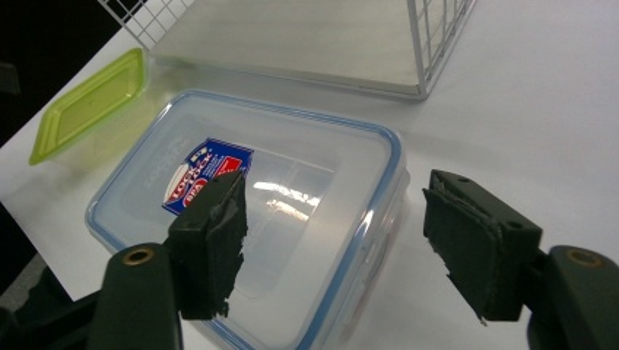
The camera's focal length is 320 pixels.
Of the spot at <483, 161> and the spot at <72, 199>, the more distant from the viewpoint is the spot at <72, 199>.
Comparing how far the spot at <580, 59> and the spot at <342, 254> are from the camera, the nearer is the spot at <342, 254>.
Between the spot at <48, 282> and the spot at <218, 172>, the nearer to the camera turns out to be the spot at <218, 172>.
The spot at <422, 274> has a depth from the camera of 18.3 cm.
A straight line from the spot at <580, 59> to the spot at <342, 254> would be 21.6 cm long.
Measured point to point, the spot at <48, 282> and the spot at <483, 161> are 38.9 cm apart.
